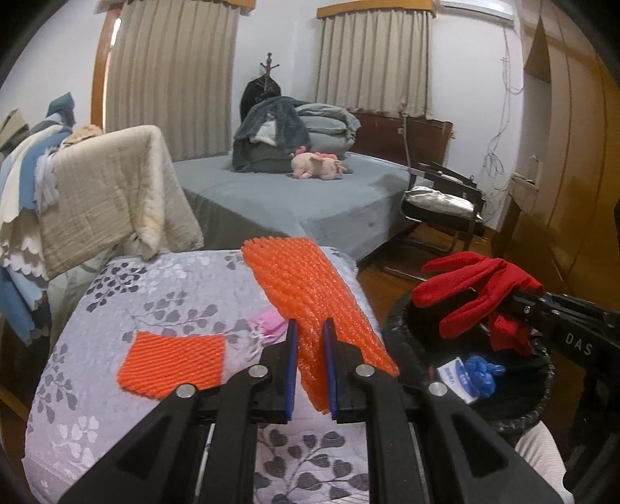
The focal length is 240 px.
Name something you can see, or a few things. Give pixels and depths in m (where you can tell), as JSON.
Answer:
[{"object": "blue wad", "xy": [483, 372], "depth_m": 0.319}, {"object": "rack", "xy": [105, 194]}, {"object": "white box", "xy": [455, 378], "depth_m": 0.364}, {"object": "red glove", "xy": [477, 287], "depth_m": 0.149}, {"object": "orange foam net sleeve", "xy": [310, 287]}, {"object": "grey floral cover", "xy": [155, 295], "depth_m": 0.364}]

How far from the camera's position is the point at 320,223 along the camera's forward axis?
84.8cm

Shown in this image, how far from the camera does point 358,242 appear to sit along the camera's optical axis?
1103 mm

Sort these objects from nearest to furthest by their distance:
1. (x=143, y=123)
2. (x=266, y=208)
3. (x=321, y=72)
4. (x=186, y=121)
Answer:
(x=266, y=208)
(x=143, y=123)
(x=186, y=121)
(x=321, y=72)

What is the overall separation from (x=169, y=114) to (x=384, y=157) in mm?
2345

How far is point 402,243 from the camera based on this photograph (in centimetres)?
167.7

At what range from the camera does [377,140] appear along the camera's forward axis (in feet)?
7.49

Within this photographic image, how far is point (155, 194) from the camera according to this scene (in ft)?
1.38

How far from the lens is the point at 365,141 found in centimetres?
237.9

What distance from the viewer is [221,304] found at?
368 millimetres

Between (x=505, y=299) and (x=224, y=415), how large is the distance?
7.29 inches

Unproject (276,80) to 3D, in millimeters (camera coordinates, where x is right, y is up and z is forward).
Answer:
(-446, 2440, 2433)

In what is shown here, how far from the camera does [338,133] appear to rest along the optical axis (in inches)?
53.34

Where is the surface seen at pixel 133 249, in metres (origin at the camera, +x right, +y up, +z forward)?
(-0.455, 0.039, 0.488)

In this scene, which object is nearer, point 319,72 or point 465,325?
point 465,325

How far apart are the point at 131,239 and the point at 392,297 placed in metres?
1.16

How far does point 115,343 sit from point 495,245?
2493mm

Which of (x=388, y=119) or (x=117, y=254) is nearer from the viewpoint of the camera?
(x=117, y=254)
